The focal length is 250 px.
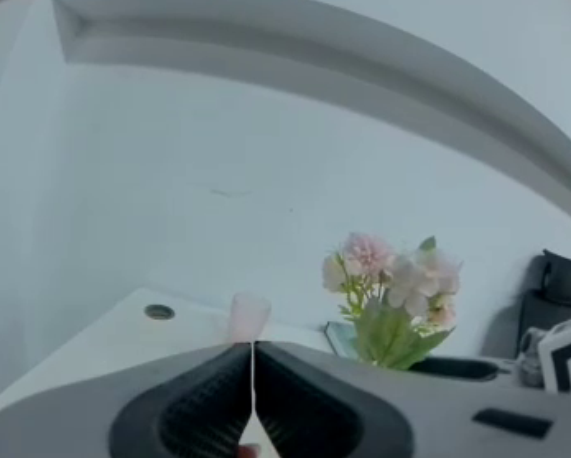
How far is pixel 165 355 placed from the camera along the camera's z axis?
0.36m

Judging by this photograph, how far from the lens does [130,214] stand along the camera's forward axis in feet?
1.82

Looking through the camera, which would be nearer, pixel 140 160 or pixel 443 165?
pixel 140 160

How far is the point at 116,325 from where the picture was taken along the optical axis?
38.4cm

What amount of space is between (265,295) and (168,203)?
0.34 m

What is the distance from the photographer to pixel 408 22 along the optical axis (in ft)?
1.40

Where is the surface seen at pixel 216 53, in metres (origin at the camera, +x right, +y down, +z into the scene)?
(-0.166, -0.452, 0.533)

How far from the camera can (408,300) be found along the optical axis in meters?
0.20

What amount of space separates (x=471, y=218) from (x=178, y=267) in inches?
32.71

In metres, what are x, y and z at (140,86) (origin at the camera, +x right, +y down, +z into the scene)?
(-0.369, -0.374, 0.519)

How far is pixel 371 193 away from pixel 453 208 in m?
0.27

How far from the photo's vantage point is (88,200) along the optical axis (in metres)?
0.54

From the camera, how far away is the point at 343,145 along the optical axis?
59.7cm

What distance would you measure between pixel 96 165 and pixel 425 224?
89.9cm

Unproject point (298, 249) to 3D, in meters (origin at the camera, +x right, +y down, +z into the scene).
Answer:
(0.033, 0.051, 0.612)

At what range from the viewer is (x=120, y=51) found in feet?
1.63

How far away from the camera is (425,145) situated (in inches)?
24.56

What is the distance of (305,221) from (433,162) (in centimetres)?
39.5

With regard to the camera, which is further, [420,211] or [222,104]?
[420,211]

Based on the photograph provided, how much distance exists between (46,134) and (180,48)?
46.5 centimetres
